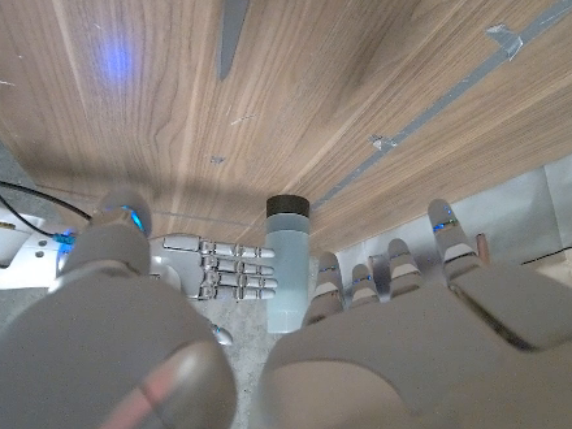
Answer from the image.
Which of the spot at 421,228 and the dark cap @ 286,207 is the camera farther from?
The spot at 421,228, I'd say.
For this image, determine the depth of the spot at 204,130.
The spot at 204,130 sits about 39.4 cm away.
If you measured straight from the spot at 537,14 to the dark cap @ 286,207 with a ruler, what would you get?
42.1 cm
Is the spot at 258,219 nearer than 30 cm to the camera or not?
no
